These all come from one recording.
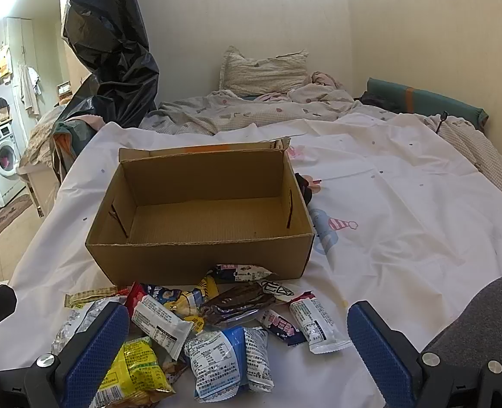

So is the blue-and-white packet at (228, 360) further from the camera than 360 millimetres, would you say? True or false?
false
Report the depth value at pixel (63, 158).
617 millimetres
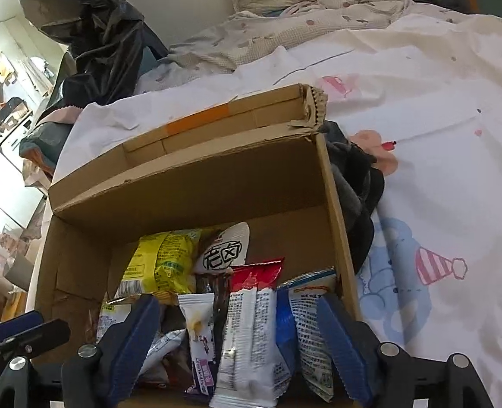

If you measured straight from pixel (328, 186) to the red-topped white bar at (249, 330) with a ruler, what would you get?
98 millimetres
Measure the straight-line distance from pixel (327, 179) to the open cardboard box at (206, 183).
100 millimetres
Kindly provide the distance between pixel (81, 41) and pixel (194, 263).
954 millimetres
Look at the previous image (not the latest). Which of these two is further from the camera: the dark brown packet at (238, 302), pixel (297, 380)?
the dark brown packet at (238, 302)
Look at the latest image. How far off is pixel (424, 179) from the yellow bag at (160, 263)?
273 millimetres
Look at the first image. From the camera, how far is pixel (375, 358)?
74 millimetres
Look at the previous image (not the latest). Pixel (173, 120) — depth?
1113 millimetres
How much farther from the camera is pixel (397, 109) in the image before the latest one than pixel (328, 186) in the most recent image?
1067 millimetres
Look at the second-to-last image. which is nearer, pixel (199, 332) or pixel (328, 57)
pixel (199, 332)
